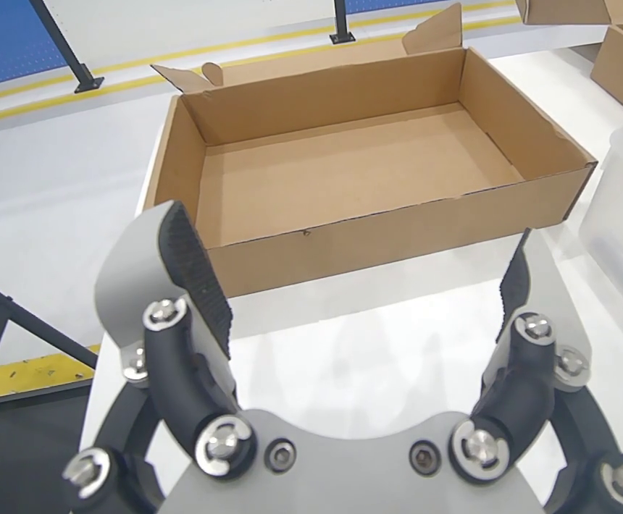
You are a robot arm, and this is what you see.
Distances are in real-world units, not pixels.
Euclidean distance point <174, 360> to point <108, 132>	1.719 metres
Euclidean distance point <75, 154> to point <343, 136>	1.457 metres
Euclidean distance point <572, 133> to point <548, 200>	0.163 metres
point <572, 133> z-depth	0.341 metres
